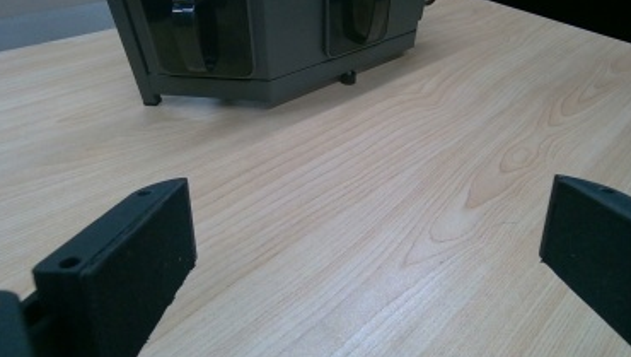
The camera is separated from the dark grey hexagonal rack near (263, 31) by 32.3 centimetres.
From where the picture was taken, point (425, 111) is about 39.7 centimetres away.
The distance from the dark grey hexagonal rack near (263, 31) to point (483, 308) is 27.4 centimetres.
The estimated depth of point (558, 316) from the camera is 22.3 centimetres.
Looking through the camera, point (248, 127) is about 36.5 centimetres away.
